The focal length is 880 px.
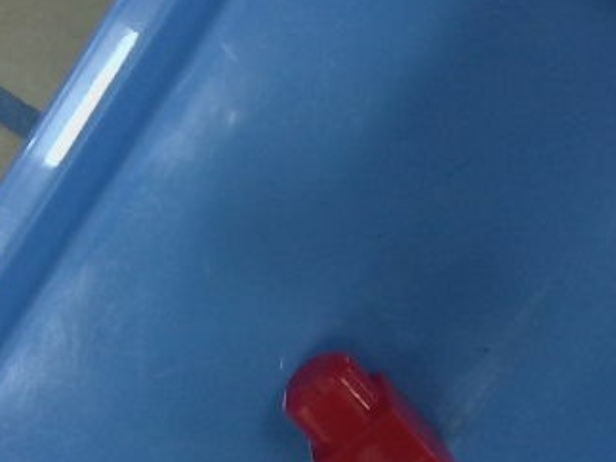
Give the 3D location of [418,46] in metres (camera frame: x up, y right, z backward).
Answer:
(0.053, 0.032, -0.254)

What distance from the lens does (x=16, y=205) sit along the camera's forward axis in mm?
229

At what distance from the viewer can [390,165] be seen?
0.862 feet

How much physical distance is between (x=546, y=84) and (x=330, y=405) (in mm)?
114

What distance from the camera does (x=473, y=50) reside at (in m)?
0.255

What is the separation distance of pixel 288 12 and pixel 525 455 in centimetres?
16.1

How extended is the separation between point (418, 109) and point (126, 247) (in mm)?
96

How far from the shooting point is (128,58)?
0.222 metres

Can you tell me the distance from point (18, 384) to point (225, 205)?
0.085 metres

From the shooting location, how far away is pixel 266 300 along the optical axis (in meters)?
0.272

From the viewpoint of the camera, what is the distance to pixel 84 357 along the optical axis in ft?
0.894

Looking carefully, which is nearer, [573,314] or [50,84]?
[50,84]

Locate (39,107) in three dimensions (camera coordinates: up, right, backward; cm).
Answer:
(3.5, -7.6, -25.2)

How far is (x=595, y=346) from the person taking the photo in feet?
0.923

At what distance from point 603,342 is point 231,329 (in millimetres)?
118

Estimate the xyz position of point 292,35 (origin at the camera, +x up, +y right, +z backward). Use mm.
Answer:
(56, -4, -251)

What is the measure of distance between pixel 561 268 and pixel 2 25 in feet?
0.590

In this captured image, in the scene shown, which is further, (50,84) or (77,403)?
(77,403)

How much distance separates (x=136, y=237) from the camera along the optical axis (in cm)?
26.4

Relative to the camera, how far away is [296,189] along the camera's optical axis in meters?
0.263
